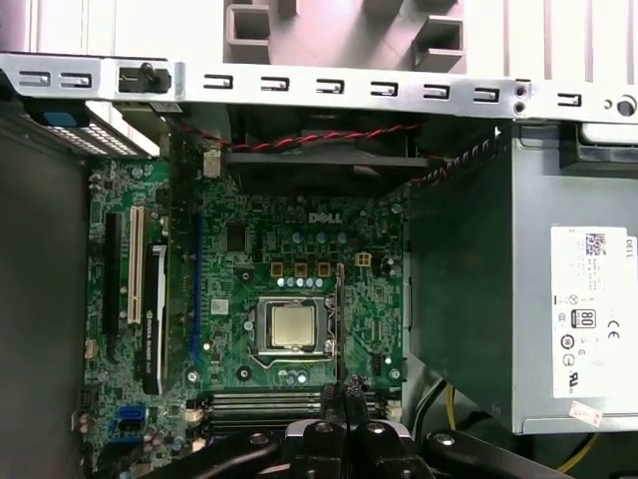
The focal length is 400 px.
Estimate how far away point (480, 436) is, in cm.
33.0
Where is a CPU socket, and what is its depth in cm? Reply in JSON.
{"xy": [291, 323], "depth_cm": 30.5}
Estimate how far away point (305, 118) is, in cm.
16.9
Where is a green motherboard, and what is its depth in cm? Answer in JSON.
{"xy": [260, 273], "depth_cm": 30.9}
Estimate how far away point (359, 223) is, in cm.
31.8
